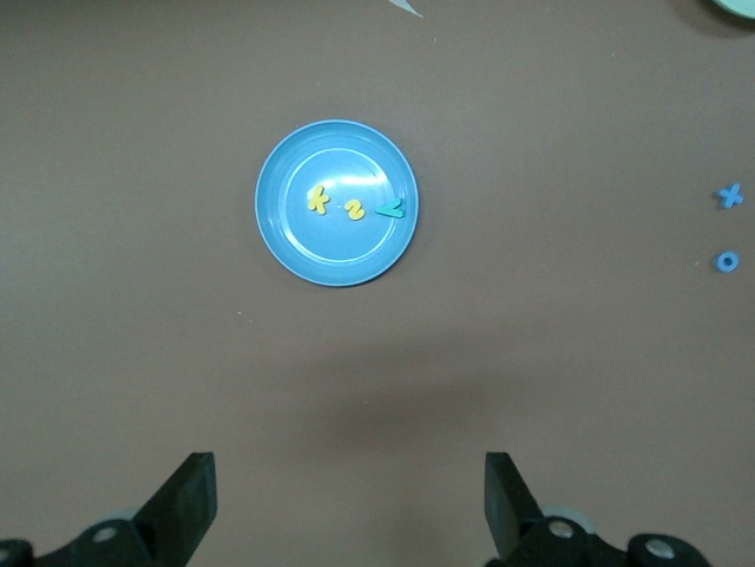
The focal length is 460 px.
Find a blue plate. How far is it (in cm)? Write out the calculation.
Location: (336, 200)
Endpoints: (337, 121), (337, 285)
Size in pixels = 285 − 121 = 164 px
True size ≈ 19.8 cm
Depth = focal length × true size ÷ size in pixels = 460 × 19.8 ÷ 164 = 55.5 cm
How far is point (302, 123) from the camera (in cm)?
56.5
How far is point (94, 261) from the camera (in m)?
0.593
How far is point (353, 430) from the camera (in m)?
0.609
